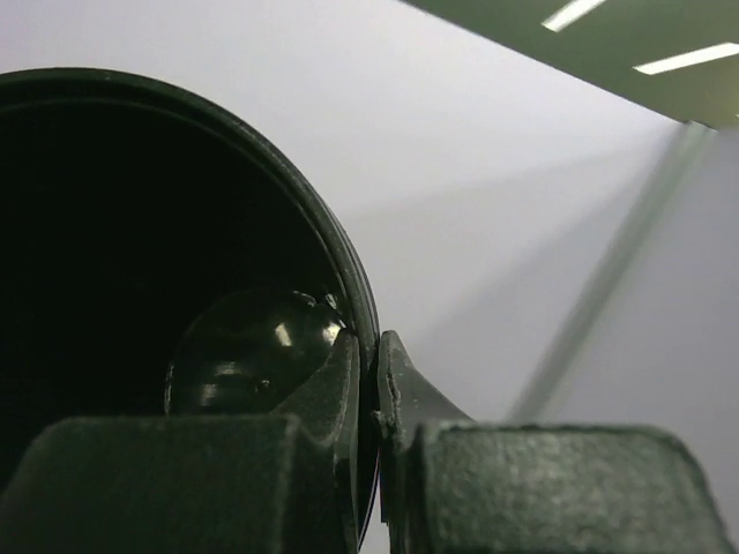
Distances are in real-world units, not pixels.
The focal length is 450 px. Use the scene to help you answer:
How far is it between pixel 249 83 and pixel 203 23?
7.9 cm

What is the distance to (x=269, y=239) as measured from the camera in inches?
7.20

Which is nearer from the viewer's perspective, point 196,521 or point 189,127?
point 196,521

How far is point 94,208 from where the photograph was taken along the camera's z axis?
18.1cm

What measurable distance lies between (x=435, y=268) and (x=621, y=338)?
27.6 centimetres

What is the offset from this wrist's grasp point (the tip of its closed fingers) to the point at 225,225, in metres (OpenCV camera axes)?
(-0.060, -0.042, 0.036)

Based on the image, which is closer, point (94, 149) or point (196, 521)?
point (196, 521)

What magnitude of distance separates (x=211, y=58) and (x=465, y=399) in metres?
0.61

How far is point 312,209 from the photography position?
0.14 meters

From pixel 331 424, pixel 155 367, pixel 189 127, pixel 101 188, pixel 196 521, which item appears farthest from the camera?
pixel 155 367

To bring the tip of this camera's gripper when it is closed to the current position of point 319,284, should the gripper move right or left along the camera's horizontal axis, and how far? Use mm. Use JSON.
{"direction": "left", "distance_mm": 21}

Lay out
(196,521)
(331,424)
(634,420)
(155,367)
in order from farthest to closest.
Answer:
(634,420) > (155,367) > (331,424) > (196,521)

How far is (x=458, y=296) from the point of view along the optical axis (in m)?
0.67

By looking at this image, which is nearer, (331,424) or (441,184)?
(331,424)

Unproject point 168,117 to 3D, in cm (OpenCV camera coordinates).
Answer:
(-7.0, -5.6, 15.2)

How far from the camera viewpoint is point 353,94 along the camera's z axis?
1.814 ft

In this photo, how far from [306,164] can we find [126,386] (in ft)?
1.40

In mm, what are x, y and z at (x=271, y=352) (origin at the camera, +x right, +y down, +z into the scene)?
(-41, 28, 182)

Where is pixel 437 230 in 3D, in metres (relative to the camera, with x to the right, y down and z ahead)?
(0.088, -0.072, 0.628)

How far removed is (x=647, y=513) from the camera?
3.0 cm

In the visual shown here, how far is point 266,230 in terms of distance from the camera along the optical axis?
18.1 centimetres

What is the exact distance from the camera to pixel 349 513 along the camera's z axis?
0.06m

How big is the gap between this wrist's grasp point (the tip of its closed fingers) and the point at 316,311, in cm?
4.1

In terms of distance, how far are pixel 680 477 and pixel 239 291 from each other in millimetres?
189

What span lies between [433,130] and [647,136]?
0.29 m

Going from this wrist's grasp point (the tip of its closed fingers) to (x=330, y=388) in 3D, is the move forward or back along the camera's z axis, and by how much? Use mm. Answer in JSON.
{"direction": "back", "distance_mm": 57}

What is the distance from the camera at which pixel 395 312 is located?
2.214 ft
